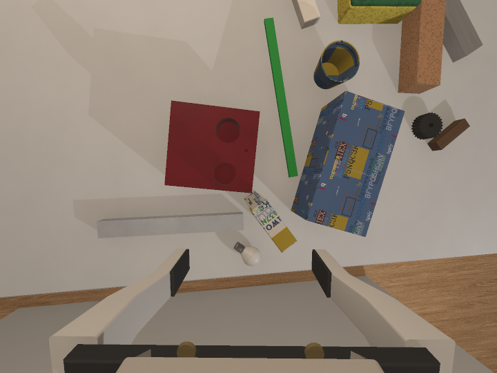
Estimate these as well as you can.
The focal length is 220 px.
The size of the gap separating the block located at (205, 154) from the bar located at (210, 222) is 3 centimetres.
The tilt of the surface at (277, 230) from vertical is 90 deg.
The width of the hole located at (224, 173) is 3 centimetres.
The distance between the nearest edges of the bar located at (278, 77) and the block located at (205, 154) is 3 centimetres.
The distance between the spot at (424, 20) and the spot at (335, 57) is 12 centimetres.
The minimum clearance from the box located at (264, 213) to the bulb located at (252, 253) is 3 centimetres.
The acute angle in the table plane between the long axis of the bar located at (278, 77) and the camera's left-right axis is 80 deg.
